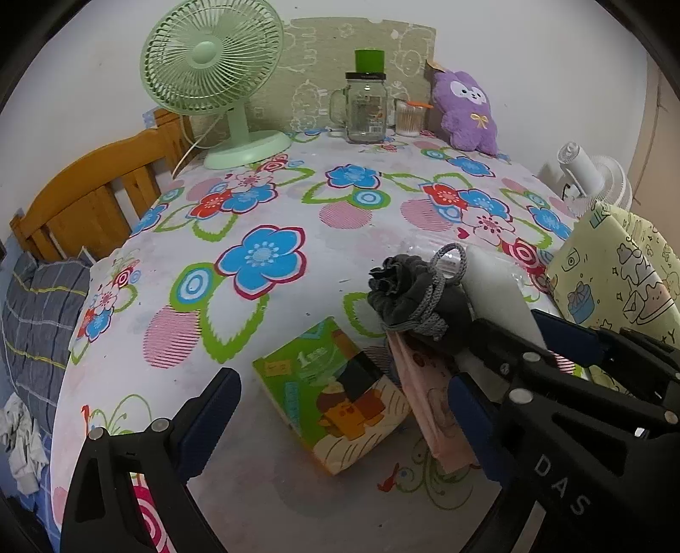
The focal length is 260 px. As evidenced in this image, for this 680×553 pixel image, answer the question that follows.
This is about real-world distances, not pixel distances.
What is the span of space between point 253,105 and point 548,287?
0.616 meters

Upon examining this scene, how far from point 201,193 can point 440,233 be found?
326 mm

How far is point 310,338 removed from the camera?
14.0 cm

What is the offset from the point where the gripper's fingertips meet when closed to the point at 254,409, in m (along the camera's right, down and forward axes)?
(-0.052, 0.031, 0.007)

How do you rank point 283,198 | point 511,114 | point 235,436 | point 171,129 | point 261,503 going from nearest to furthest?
point 261,503 → point 235,436 → point 283,198 → point 171,129 → point 511,114

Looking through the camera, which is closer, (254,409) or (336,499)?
(336,499)

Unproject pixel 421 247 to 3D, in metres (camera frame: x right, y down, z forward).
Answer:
(0.069, -0.044, 0.220)

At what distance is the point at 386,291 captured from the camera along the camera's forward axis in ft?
0.422

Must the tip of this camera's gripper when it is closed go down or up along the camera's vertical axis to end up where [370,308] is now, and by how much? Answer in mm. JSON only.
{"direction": "up", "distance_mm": 27}

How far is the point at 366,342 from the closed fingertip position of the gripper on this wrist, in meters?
0.038

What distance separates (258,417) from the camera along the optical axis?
0.441ft

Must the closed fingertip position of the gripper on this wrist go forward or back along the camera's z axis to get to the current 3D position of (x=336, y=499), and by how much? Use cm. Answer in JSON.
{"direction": "back", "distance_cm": 2.6}

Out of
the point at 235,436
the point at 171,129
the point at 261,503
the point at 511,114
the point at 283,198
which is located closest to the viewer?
the point at 261,503

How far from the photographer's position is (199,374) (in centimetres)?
15.0

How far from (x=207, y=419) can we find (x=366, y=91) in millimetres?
484

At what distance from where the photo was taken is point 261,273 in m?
0.207

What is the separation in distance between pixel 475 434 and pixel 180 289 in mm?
233

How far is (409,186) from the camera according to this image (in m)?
0.301

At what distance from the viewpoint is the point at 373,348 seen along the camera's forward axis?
0.162m

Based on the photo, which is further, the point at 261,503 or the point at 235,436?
the point at 235,436

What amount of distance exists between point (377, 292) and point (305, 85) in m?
0.542

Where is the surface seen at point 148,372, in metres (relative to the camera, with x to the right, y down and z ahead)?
(-0.144, 0.056, 0.148)

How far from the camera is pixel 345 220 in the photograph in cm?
25.2

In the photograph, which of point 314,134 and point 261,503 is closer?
point 261,503

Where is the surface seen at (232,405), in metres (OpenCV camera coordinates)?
(-0.048, 0.047, 0.100)

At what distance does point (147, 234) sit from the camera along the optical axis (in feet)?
0.862

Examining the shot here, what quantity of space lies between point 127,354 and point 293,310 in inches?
5.82
